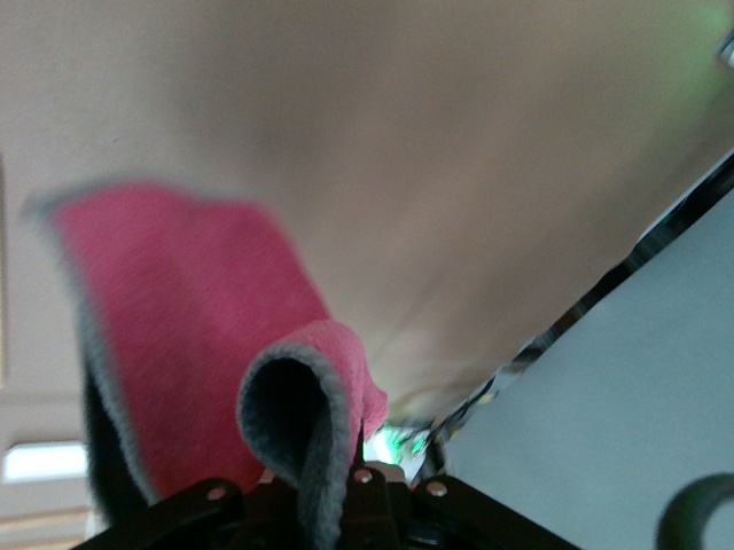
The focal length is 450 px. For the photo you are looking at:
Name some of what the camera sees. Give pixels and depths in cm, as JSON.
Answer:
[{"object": "cloth", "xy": [182, 321], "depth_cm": 25.3}]

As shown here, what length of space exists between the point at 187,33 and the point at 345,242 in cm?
27.4

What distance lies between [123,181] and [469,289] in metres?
0.48

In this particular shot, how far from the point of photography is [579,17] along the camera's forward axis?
41.0 cm

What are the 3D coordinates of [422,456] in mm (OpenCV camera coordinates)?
(115, 391, 960)

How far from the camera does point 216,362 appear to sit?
24.9 centimetres

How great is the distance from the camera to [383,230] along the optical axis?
21.40 inches

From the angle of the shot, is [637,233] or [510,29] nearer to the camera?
[510,29]

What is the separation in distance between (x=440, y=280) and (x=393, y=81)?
0.31 metres

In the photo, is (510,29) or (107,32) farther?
(510,29)

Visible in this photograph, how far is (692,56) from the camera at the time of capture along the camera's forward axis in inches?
18.99

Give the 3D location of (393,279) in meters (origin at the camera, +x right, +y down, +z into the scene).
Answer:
(0.033, 0.003, 0.609)

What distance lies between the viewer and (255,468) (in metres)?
0.22

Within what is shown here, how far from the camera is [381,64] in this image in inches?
15.33

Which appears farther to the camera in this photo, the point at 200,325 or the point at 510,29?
the point at 510,29

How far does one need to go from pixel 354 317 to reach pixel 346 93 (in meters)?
0.33

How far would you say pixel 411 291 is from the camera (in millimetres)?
642

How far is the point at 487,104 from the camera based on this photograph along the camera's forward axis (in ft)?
1.48
